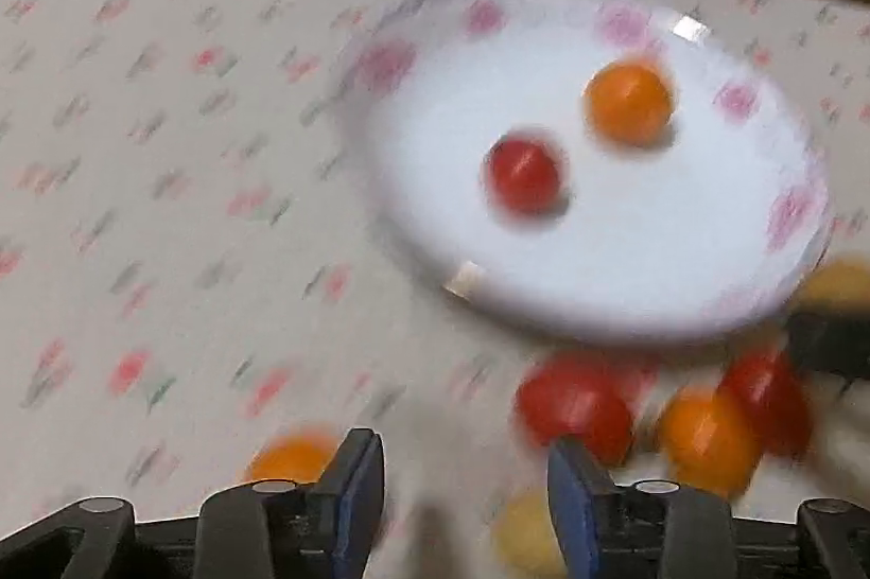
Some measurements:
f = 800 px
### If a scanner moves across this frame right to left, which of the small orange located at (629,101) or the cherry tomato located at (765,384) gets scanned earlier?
the cherry tomato

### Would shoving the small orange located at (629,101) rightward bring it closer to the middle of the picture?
no

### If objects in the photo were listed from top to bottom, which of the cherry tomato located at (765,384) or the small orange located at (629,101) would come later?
the cherry tomato

